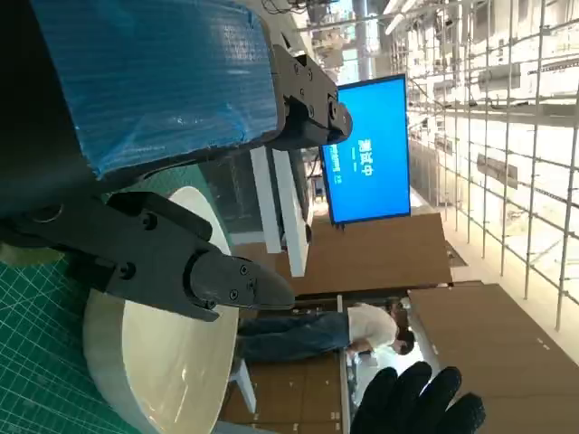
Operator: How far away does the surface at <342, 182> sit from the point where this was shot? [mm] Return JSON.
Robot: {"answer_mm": 1199}
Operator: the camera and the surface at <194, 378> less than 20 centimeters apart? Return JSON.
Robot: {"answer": false}
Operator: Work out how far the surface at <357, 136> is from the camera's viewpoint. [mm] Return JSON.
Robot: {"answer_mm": 1113}
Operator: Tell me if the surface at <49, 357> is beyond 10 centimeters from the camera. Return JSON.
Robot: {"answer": true}
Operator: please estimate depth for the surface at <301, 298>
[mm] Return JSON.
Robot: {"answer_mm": 2671}
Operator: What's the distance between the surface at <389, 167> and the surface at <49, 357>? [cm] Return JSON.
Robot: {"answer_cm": 107.2}
